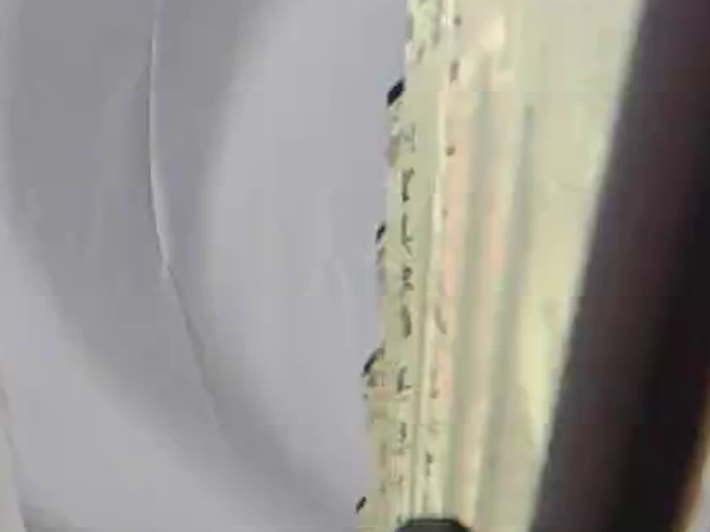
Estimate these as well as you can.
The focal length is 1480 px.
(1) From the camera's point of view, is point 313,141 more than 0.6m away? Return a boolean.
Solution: True
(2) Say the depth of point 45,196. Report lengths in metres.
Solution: 1.51m
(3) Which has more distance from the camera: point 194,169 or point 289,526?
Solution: Point 289,526
